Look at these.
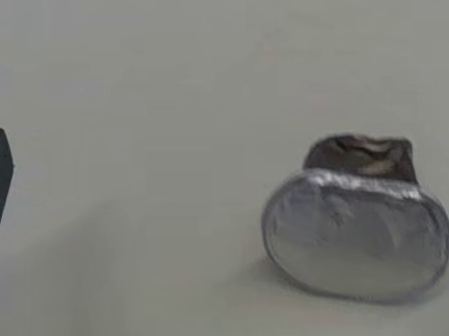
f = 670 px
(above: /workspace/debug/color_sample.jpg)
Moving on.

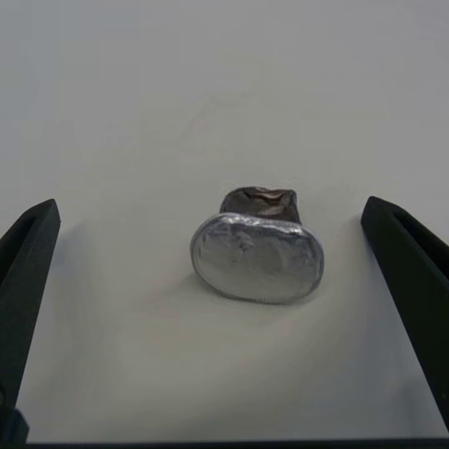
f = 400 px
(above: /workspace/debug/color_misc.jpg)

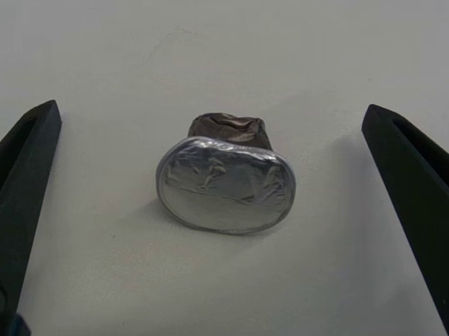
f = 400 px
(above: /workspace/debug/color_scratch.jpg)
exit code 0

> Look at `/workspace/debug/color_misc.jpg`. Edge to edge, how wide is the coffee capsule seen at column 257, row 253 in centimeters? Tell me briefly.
It measures about 3 centimeters.
